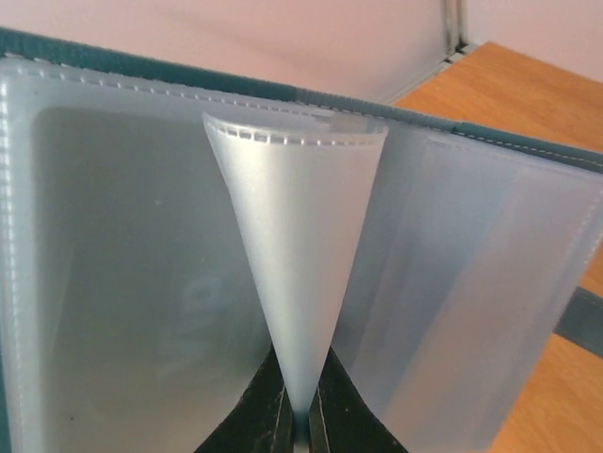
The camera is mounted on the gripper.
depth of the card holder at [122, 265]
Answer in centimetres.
7.6

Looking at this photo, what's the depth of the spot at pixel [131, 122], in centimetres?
6.6

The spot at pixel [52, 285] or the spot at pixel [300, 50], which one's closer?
spot at pixel [52, 285]

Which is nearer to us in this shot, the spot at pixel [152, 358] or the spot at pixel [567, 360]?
spot at pixel [152, 358]

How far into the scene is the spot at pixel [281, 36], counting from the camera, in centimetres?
55.6

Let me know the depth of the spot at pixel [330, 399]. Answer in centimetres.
6.2

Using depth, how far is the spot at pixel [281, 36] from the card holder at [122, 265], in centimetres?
56.2

